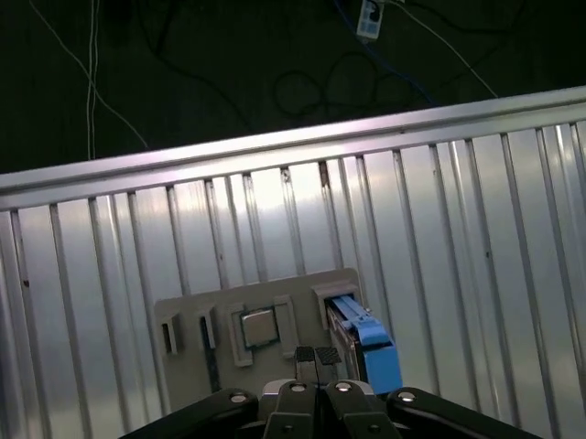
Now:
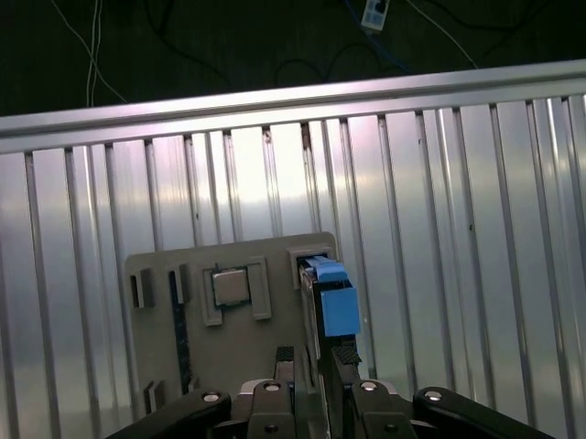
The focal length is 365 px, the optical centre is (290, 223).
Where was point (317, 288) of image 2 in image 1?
[359, 349]
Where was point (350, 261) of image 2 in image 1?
[372, 290]
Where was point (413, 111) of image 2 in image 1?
[427, 144]
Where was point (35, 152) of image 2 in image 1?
[59, 203]
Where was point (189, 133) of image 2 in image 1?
[210, 177]
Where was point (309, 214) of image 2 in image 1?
[331, 249]
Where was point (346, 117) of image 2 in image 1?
[362, 154]
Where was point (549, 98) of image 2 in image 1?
[558, 124]
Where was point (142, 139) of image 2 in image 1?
[163, 185]
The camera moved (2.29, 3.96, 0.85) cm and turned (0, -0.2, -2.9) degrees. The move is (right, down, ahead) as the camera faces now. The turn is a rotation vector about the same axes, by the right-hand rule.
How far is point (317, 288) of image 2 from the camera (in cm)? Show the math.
Same point in image 1: (359, 349)
Lens distortion: small
Without the rotation = (359, 349) rotated by (0, 0.2, 2.9) degrees = (354, 352)
Parallax in y = 352 − 288 = 64 px
Pixels from centre = 352 − 223 = 129 px
Depth = (focal length × move down − pixels from centre × move ahead) ÷ parallax = (365 × 3.96 − 129 × 0.85) ÷ 64 = (1445.4 − 109.65) ÷ 64 = 1335.75 ÷ 64 = 20.9 cm
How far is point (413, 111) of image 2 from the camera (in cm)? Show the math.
Same point in image 1: (427, 144)
Lens distortion: small
Without the rotation = (427, 144) rotated by (0, 0.2, 2.9) degrees = (432, 151)
Parallax in y = 151 − 111 = 40 px
Pixels from centre = 151 − 223 = -72 px
Depth = (focal length × move down − pixels from centre × move ahead) ÷ parallax = (365 × 3.96 − (-72) × 0.85) ÷ 40 = (1445.4 − (-61.2)) ÷ 40 = 1506.6 ÷ 40 = 37.7 cm
